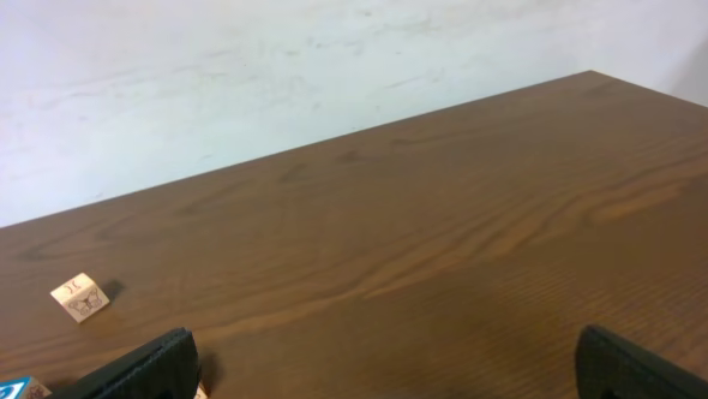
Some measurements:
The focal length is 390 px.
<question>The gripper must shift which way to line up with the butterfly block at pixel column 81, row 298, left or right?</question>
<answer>left</answer>
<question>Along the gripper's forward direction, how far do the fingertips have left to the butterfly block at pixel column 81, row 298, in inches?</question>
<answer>approximately 8.7 inches</answer>
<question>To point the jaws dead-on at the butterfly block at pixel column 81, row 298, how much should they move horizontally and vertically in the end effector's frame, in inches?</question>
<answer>11.0 inches left / 5.9 inches down</answer>
